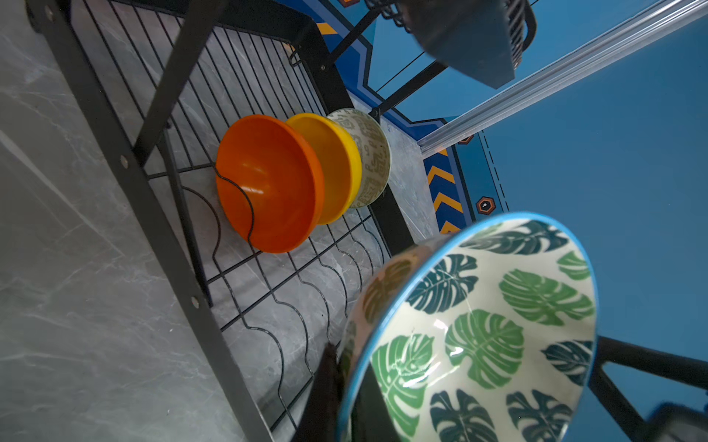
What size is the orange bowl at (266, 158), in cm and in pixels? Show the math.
True size ≈ 11.2 cm
Edge pixels: (270, 116), (270, 252)
Size in the image = 252 - 116 = 136 px
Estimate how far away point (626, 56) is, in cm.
49.7
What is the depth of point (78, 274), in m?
0.17
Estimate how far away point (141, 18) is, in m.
0.24
